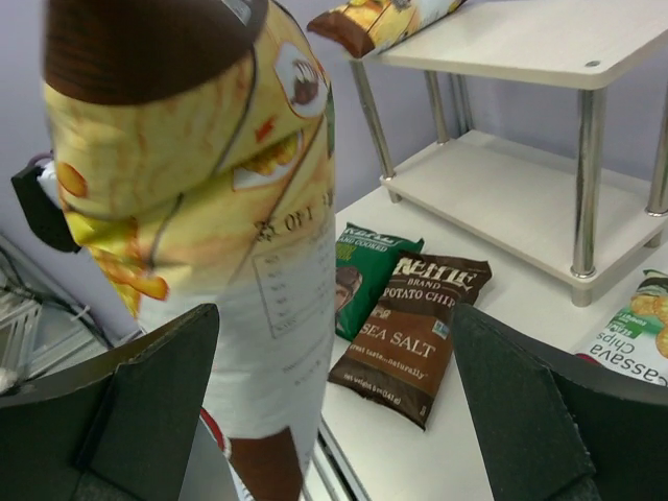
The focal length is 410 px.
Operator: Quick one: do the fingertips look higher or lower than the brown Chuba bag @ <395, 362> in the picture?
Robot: Higher.
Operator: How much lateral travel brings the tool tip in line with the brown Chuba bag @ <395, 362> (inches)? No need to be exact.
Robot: 3 inches right.
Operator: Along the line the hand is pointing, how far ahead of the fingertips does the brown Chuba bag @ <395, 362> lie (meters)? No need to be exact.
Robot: ~0.17 meters.
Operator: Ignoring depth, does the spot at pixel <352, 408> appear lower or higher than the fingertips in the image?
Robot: Lower.
